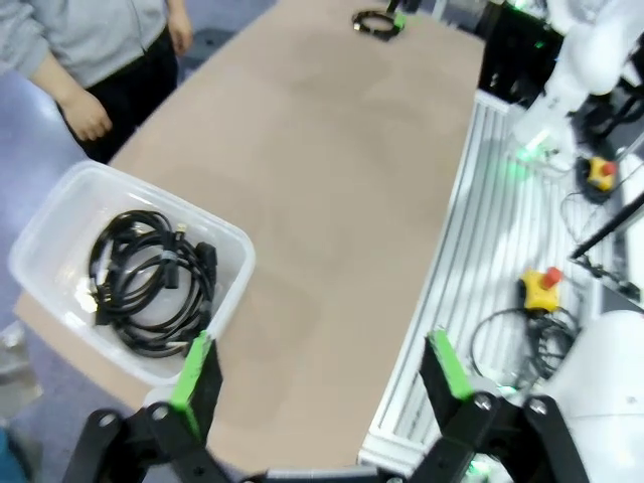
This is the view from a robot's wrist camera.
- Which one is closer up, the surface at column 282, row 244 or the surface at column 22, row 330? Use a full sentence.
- Depth-wise, of the surface at column 282, row 244 and the surface at column 22, row 330, the nearer is the surface at column 282, row 244.
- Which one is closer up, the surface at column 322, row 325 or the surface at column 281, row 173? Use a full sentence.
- Depth-wise, of the surface at column 322, row 325 and the surface at column 281, row 173, the nearer is the surface at column 322, row 325.
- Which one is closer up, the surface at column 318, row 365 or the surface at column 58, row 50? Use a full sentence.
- Depth-wise, of the surface at column 318, row 365 and the surface at column 58, row 50, the nearer is the surface at column 318, row 365.
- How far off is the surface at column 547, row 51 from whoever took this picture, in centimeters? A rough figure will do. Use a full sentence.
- The distance from the camera to the surface at column 547, row 51 comes out to 185 cm.
